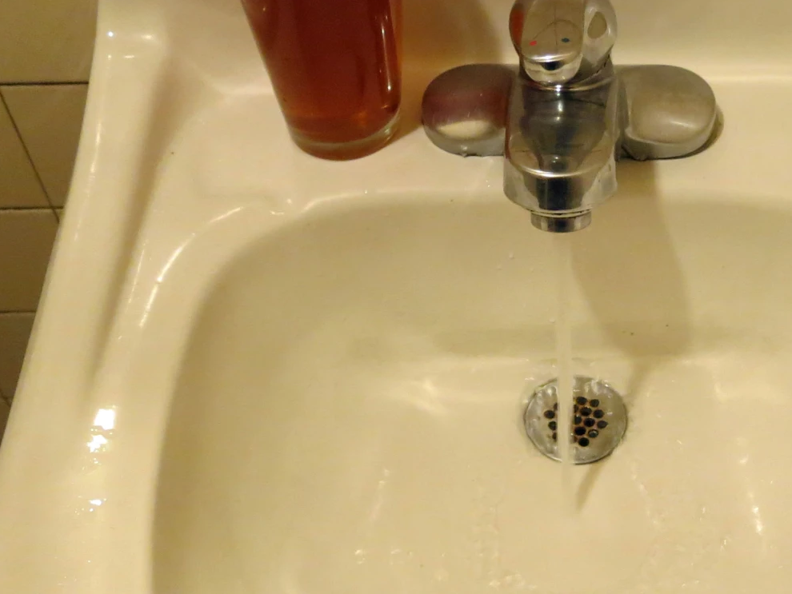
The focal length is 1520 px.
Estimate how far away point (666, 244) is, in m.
0.725
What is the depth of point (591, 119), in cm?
63.7
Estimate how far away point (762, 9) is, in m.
0.731
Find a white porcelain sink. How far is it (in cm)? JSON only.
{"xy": [763, 473], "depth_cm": 73.0}
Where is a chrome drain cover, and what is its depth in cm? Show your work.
Position in the image: (582, 419)
Edges: (522, 419), (625, 420)
Size in the image = √((625 - 522)² + (420 - 419)²) = 103 px
Real size ≈ 5.1 cm
Distance = focal length × real size / size in the image = 1520 × 5.1 / 103 = 75.3 cm
